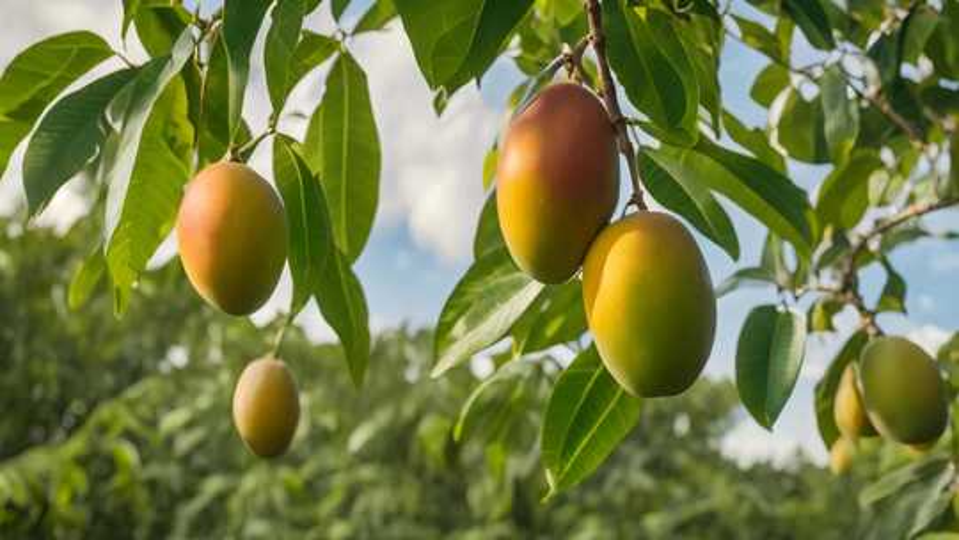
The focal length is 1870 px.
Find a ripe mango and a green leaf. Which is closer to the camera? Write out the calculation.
Ripe mango: pixel (556, 182), depth: about 102.5 cm
Green leaf: pixel (151, 190), depth: about 119.1 cm
Comparison: 102.5 < 119.1
Closer to the camera: ripe mango
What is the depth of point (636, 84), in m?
1.09
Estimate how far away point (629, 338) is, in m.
1.01
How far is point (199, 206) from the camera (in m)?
1.12
